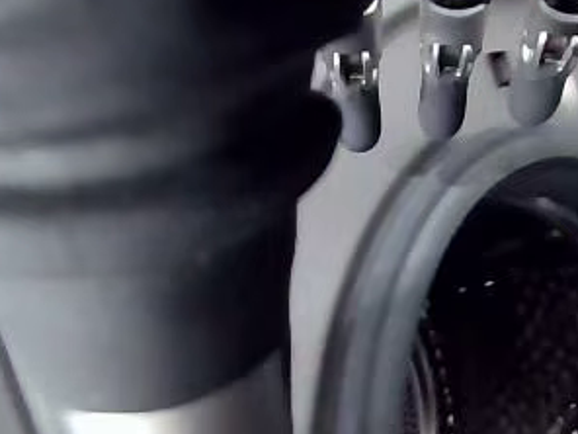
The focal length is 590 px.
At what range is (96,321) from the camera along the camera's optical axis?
0.190 ft

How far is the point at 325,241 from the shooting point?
219mm

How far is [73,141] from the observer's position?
0.168ft

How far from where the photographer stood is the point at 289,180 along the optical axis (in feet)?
0.202

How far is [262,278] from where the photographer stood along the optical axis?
0.208 ft

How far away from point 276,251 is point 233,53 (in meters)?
0.022

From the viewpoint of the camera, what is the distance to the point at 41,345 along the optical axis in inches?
2.38

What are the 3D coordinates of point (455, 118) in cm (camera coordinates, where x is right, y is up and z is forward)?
(5.6, 3.3, 19.1)

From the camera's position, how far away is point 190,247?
57 millimetres

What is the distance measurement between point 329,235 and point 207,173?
0.549ft

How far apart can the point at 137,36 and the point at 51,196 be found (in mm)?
15

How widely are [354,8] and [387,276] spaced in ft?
0.581

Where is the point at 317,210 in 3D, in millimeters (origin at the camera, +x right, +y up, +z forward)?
(11, 2, 218)

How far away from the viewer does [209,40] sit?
0.049 m

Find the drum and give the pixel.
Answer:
[549, 421]
